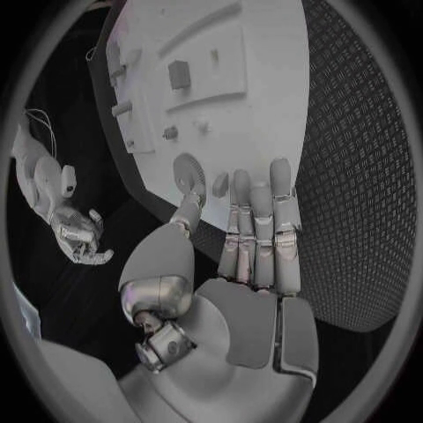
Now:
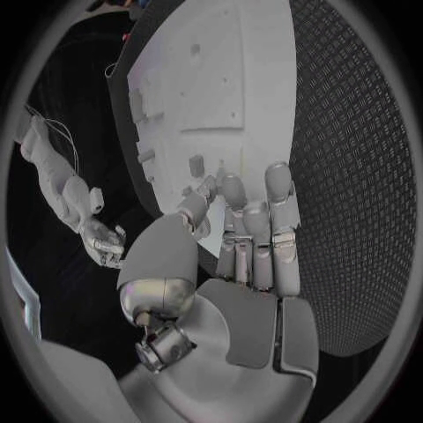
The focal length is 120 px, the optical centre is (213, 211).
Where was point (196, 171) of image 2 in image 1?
[179, 81]
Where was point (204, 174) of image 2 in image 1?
[190, 95]
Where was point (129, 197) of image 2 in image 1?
[119, 193]
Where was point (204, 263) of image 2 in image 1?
[200, 244]
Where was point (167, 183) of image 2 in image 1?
[148, 139]
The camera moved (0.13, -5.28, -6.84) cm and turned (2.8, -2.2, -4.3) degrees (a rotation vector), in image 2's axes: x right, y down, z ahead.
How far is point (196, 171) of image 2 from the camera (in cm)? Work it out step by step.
Same point in image 1: (179, 81)
Lens distortion: too large to triangulate
Estimated depth ≈ 16.0 cm
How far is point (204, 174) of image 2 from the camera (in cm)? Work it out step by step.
Same point in image 1: (190, 95)
Lens distortion: too large to triangulate
Estimated depth ≈ 18.0 cm
